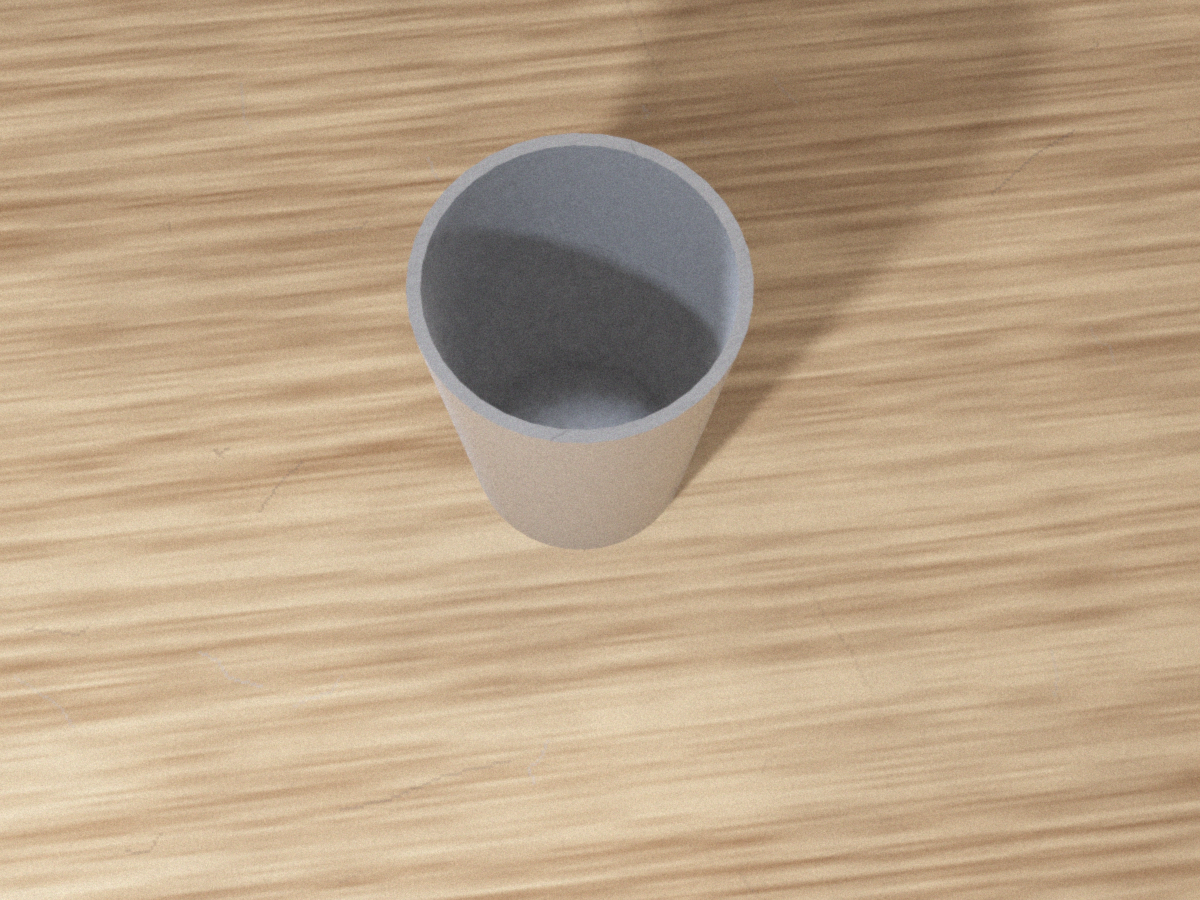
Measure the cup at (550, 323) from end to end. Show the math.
Actual size ≈ 7.1 cm
Endpoints: (409, 261), (717, 398)
Size in pixels = √((717 − 409)² + (398 − 261)²) = 337 px
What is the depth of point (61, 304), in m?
0.603
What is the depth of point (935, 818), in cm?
55.3
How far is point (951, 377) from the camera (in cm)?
59.7
